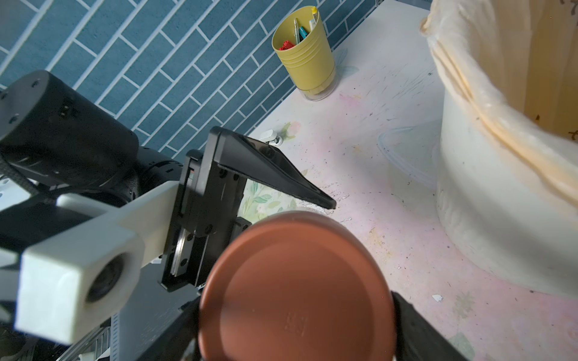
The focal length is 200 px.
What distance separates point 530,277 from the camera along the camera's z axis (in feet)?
0.70

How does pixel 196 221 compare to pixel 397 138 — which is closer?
pixel 196 221

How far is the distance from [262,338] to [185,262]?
0.10 m

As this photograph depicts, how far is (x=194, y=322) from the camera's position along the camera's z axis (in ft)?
0.27

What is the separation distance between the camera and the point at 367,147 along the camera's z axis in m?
0.45

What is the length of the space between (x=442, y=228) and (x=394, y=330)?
0.33 m

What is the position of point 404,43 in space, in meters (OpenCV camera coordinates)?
(0.277, -0.330, 0.498)

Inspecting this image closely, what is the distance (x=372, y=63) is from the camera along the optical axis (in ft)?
1.71

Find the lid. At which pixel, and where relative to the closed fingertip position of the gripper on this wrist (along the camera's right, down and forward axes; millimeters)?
(294, 294), offset (0, -12, -17)

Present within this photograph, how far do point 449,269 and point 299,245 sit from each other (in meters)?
0.35

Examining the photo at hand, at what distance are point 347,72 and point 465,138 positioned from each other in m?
0.50

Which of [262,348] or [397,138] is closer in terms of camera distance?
[262,348]

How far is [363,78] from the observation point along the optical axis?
0.52 meters

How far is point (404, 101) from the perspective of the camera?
444mm

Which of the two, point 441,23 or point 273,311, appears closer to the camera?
point 273,311

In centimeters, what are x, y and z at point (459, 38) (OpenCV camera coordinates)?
(8.6, -7.2, 10.5)

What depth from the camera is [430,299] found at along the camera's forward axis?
0.31 m

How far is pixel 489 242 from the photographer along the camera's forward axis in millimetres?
204
